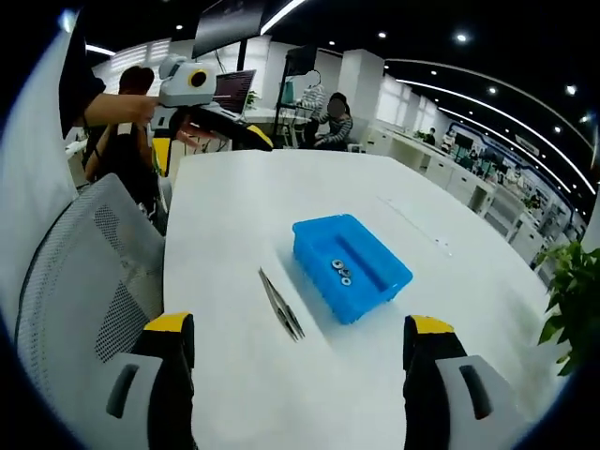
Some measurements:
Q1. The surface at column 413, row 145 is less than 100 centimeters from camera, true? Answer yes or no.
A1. no

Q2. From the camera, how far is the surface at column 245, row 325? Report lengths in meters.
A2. The surface at column 245, row 325 sits about 0.212 meters away.

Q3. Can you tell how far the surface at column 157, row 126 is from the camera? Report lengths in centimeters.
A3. Roughly 16.6 centimeters.

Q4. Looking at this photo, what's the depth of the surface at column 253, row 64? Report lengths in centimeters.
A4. The depth is 301.8 centimeters.

